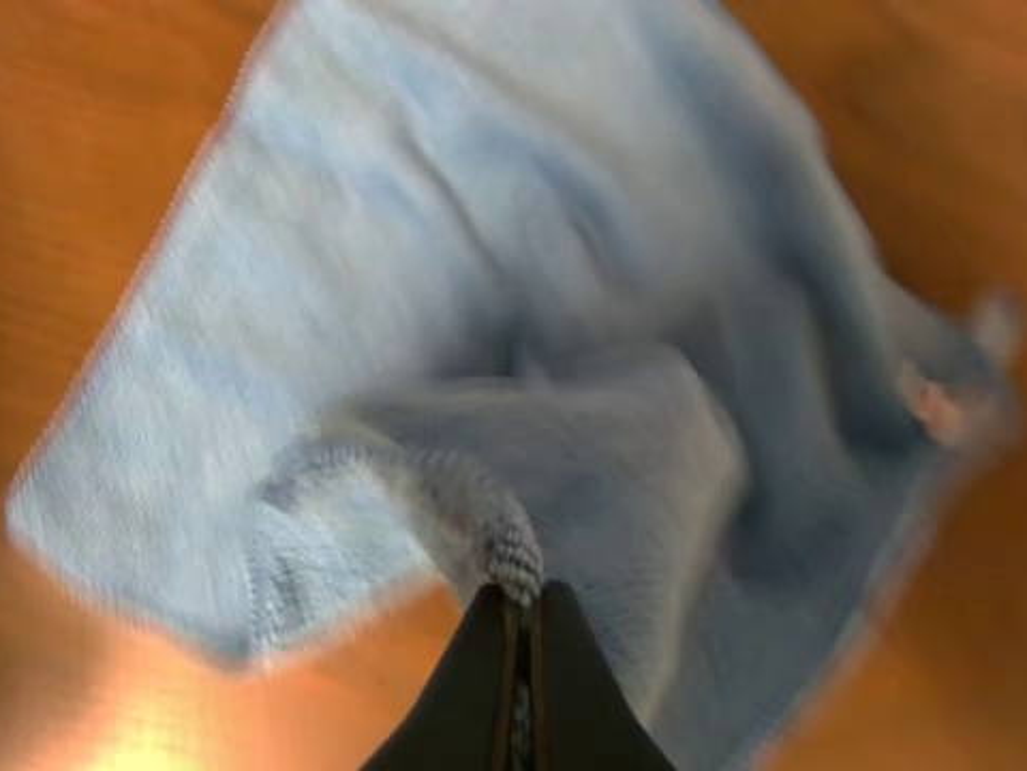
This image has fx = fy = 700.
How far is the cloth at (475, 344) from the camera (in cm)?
23.4
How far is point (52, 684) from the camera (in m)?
0.201
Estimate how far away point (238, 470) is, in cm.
21.3
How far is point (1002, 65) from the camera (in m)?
0.275
